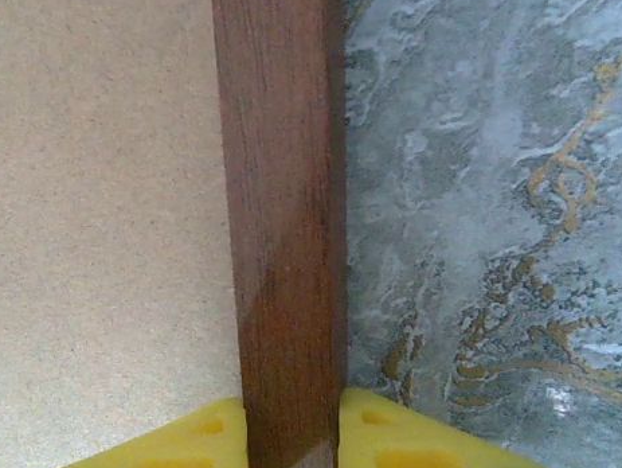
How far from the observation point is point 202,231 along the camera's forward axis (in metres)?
0.09

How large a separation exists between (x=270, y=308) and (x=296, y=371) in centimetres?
1.1

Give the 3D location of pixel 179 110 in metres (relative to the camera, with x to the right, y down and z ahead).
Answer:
(-0.022, -0.021, 0.087)

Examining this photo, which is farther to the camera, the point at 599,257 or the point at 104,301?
the point at 104,301

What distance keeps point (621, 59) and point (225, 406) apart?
7.8 centimetres

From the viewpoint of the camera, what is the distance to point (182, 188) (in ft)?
0.30

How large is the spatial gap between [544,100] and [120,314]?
3.30 inches

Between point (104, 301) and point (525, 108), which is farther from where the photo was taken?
point (104, 301)

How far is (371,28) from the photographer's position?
0.08 metres

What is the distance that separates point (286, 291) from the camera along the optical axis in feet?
0.27

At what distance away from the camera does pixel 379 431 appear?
0.252ft

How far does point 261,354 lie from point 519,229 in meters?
0.04

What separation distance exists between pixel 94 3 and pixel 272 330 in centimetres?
6.1

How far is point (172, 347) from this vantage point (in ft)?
0.34

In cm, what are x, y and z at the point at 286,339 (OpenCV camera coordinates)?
(-0.4, 1.7, 8.4)

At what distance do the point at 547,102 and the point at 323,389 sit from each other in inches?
2.16

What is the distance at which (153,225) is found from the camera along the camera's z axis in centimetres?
9.5

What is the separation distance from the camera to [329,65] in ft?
0.24

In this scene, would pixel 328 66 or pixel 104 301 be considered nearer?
pixel 328 66

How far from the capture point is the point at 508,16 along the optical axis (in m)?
0.07

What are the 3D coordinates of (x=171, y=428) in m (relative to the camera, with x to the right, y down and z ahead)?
(-0.021, 0.029, 0.078)
